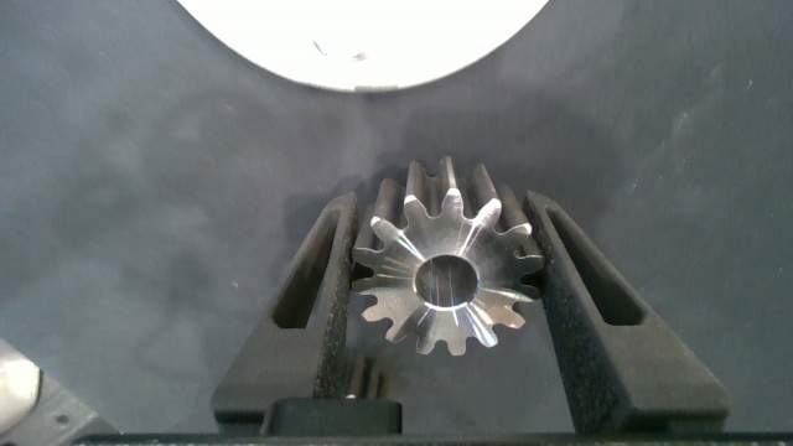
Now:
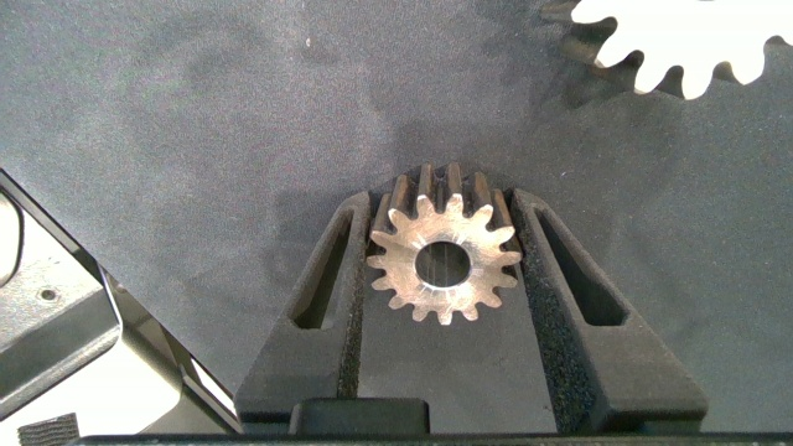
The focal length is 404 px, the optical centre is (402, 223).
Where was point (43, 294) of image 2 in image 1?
[59, 419]
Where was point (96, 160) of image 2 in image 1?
[99, 354]
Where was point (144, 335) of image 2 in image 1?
out of view
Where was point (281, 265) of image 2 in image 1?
hidden
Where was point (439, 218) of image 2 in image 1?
moved
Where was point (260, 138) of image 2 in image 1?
[211, 337]
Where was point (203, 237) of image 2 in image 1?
[179, 397]
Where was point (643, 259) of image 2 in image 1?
[490, 397]
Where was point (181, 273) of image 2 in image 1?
[164, 421]
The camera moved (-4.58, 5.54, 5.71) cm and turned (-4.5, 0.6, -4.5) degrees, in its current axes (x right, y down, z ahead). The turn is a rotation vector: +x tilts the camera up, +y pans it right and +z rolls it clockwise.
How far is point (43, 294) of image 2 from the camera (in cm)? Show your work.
In image 1: (59, 419)
Lens distortion: small
Without the rotation = (59, 419) rotated by (4.5, -0.6, 4.5) degrees = (50, 356)
Shift in y = 356 - 294 = 62 px
Pixels from centre = 356 - 223 = 133 px
Depth = (focal length * move down - pixels from centre * move ahead) / shift = (404 * 5.54 - 133 * 5.71) / 62 = (2238.16 - 759.43) / 62 = 1478.73 / 62 = 23.9 cm
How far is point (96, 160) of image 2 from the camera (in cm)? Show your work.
In image 1: (99, 354)
Lens distortion: small
Without the rotation = (99, 354) rotated by (4.5, -0.6, 4.5) degrees = (90, 297)
Shift in y = 297 - 160 = 137 px
Pixels from centre = 297 - 223 = 74 px
Depth = (focal length * move down - pixels from centre * move ahead) / shift = (404 * 5.54 - 74 * 5.71) / 137 = (2238.16 - 422.54) / 137 = 1815.62 / 137 = 13.3 cm
